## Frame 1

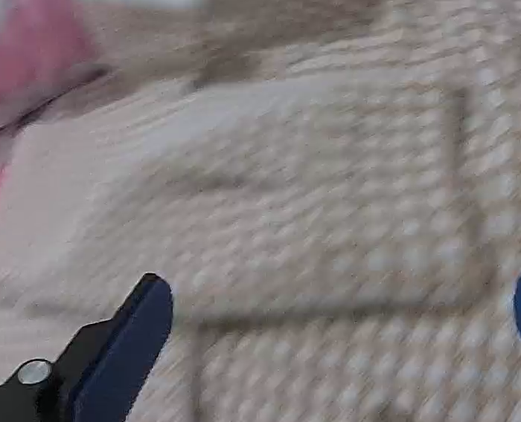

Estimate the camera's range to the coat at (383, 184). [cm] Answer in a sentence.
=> The depth is 18.6 cm.
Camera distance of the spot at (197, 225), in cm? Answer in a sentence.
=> I'd say 22.1 cm.
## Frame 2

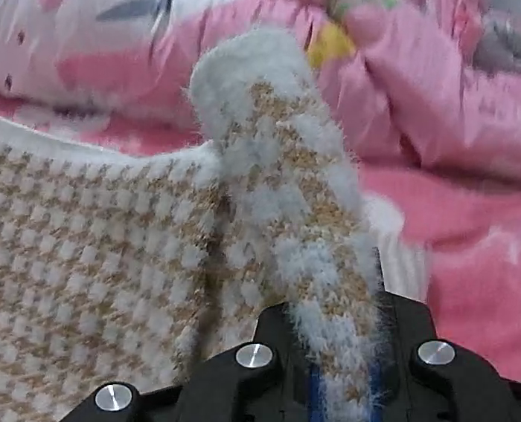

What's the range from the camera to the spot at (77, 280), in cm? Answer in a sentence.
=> The camera is 16.6 cm from the spot at (77, 280).
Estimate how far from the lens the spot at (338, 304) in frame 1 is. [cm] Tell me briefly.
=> Approximately 18.0 cm.
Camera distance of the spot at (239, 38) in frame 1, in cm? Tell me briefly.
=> Around 29.5 cm.
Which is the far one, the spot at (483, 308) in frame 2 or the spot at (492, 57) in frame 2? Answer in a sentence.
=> The spot at (492, 57) in frame 2 is more distant.
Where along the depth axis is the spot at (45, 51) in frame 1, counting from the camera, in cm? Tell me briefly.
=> 37.3 cm, roughly.
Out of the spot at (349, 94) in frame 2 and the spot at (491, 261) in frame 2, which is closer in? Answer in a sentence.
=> The closer one is the spot at (491, 261) in frame 2.
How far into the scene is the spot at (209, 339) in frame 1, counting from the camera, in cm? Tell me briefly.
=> Maybe 21.3 cm.
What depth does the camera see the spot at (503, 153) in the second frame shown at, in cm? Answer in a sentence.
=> The depth is 53.0 cm.
